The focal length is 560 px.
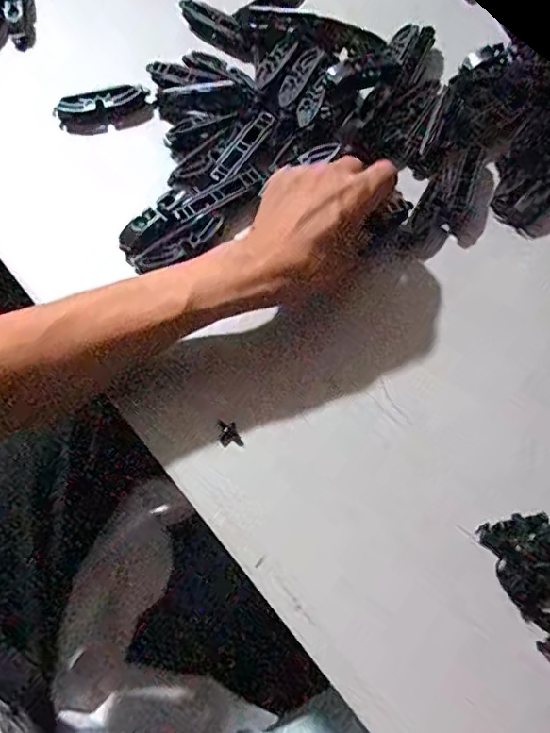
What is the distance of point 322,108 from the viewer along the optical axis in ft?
1.447

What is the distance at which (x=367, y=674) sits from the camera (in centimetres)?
33.6

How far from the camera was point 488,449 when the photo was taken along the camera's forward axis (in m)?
0.370

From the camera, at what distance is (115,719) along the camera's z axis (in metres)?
0.476

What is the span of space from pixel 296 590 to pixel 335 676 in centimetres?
5.3

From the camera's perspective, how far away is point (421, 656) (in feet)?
1.109

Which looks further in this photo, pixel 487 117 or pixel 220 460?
pixel 487 117

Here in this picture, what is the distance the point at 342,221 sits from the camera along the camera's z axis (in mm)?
350

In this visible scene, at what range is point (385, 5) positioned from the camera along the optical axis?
0.563m

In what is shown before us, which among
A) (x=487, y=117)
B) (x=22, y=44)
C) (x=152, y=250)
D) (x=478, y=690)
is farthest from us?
(x=22, y=44)

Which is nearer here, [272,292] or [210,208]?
[272,292]

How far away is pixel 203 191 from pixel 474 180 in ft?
0.706

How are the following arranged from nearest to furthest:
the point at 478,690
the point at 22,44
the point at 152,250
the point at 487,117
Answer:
the point at 478,690
the point at 152,250
the point at 487,117
the point at 22,44

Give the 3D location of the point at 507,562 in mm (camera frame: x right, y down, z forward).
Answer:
(142, 120, 340)

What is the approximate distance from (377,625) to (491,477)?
119 mm

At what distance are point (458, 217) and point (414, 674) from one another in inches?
12.74

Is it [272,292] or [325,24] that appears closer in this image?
[272,292]

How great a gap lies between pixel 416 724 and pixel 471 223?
345 mm

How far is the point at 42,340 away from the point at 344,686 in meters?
0.269

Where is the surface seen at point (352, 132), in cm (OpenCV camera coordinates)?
(6.2, -18.7, 44.0)

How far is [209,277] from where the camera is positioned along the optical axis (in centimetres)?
34.4

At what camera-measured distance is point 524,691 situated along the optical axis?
1.032 feet

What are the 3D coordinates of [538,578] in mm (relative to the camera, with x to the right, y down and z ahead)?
(159, 128, 336)
